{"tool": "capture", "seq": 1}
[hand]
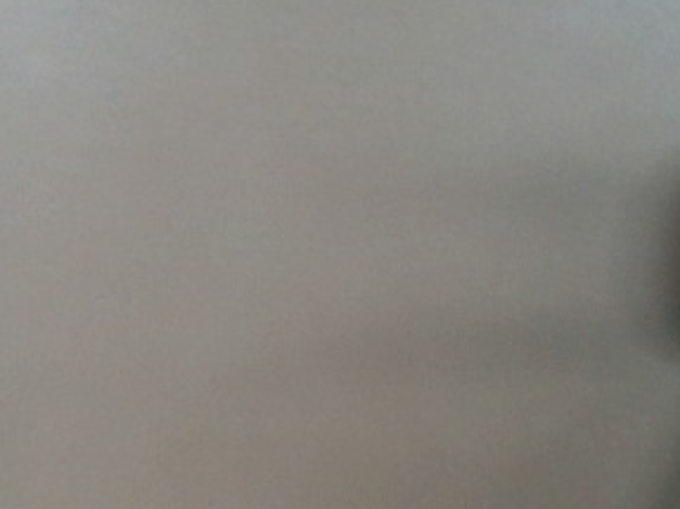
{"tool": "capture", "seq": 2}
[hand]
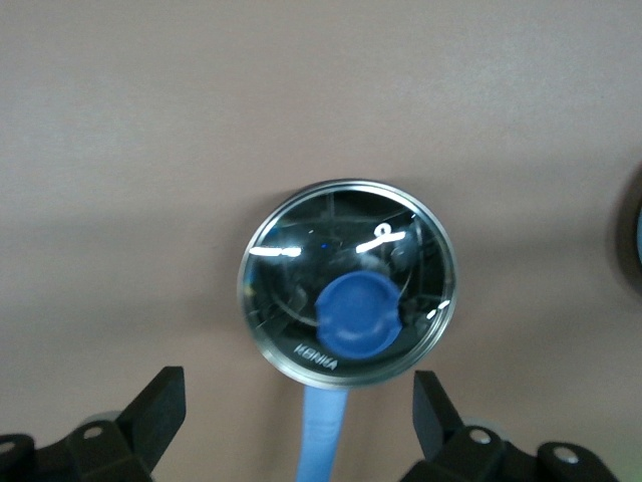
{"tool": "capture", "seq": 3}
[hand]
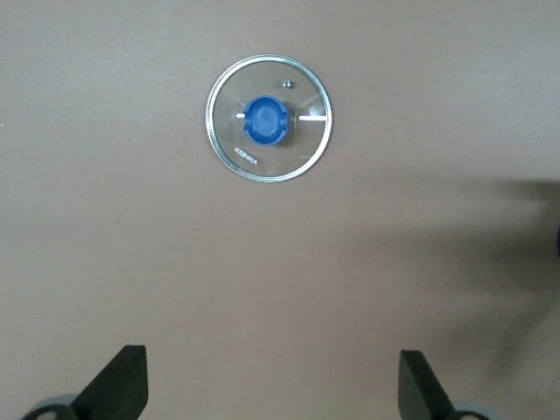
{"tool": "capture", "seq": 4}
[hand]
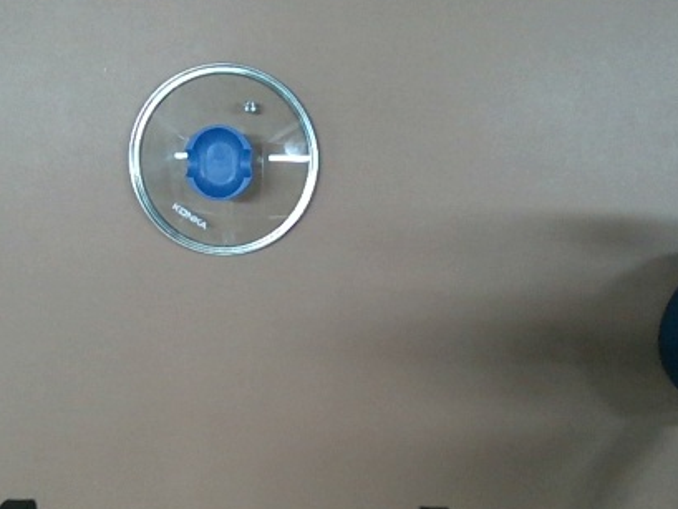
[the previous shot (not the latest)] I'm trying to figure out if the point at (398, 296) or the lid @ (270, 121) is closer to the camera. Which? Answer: lid @ (270, 121)
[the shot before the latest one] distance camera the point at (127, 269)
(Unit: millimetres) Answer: 657
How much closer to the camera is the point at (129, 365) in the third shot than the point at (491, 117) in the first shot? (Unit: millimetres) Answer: 471
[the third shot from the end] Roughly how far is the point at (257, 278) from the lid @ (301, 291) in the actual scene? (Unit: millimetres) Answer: 37
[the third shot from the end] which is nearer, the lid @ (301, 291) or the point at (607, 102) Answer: lid @ (301, 291)
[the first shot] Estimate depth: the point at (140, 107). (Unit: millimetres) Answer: 581
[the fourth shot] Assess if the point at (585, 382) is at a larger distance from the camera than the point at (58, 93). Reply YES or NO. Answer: YES
